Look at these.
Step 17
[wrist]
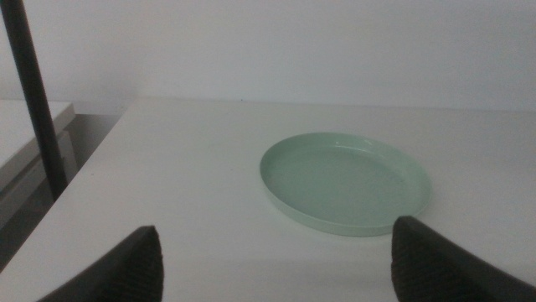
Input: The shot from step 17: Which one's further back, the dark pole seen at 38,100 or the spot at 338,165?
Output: The spot at 338,165.
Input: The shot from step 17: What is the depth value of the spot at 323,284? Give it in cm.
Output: About 30.4 cm.
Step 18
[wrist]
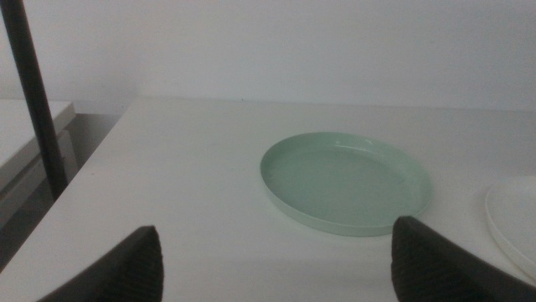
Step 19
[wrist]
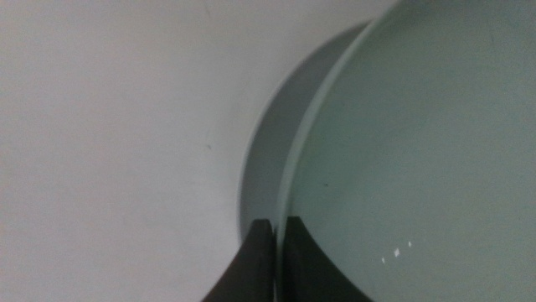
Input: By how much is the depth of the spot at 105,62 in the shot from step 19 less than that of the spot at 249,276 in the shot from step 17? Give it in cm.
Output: 14.2 cm.
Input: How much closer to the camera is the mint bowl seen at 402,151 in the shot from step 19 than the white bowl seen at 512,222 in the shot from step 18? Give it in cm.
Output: 22.3 cm.
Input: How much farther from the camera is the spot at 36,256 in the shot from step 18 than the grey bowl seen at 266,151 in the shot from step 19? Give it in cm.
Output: 12.7 cm.
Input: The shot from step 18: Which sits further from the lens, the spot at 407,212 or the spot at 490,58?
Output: The spot at 490,58.
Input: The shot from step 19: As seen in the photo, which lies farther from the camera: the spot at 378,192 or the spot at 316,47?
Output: The spot at 316,47.
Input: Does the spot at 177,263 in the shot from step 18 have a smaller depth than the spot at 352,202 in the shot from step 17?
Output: Yes.
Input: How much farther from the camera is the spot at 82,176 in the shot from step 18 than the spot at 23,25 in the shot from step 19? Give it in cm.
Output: 26.5 cm.
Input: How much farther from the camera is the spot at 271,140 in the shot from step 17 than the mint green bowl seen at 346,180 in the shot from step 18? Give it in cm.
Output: 8.9 cm.
